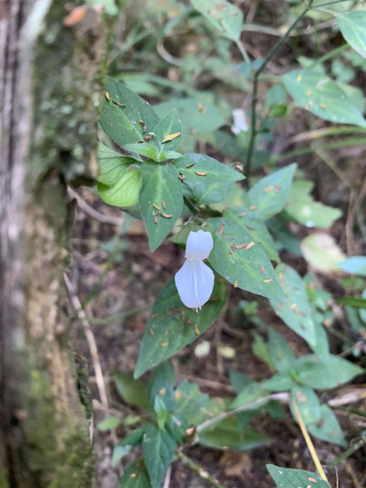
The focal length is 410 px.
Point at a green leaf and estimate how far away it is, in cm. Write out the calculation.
Pixel: (176, 324)
Opposite edges: (134, 373), (221, 282)
Size in pixels = sqrt((221 - 134)^2 + (373 - 282)^2) = 126 px
Physical size: about 5.4 cm
Depth = focal length * physical size / size in pixels = 410 * 5.4 / 126 = 17.6 cm
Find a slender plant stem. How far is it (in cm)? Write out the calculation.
Pixel: (309, 442)
Opposite edges: (292, 400), (327, 482)
Size in pixels = sqrt((327 - 292)^2 + (482 - 400)^2) = 89 px
Physical size: about 4.5 cm
Depth = focal length * physical size / size in pixels = 410 * 4.5 / 89 = 20.7 cm
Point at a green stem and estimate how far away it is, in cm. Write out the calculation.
Pixel: (118, 316)
Opposite edges: (89, 323), (151, 305)
Size in pixels = sqrt((151 - 89)^2 + (323 - 305)^2) = 65 px
Physical size: about 4.1 cm
Depth = focal length * physical size / size in pixels = 410 * 4.1 / 65 = 25.9 cm
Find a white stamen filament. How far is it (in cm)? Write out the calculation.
Pixel: (195, 283)
Opposite edges: (192, 259), (197, 312)
Size in pixels = sqrt((197 - 192)^2 + (312 - 259)^2) = 53 px
Physical size: about 2.0 cm
Depth = focal length * physical size / size in pixels = 410 * 2.0 / 53 = 15.5 cm
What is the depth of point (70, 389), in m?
0.132
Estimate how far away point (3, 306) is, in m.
0.120
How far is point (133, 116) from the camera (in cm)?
14.9
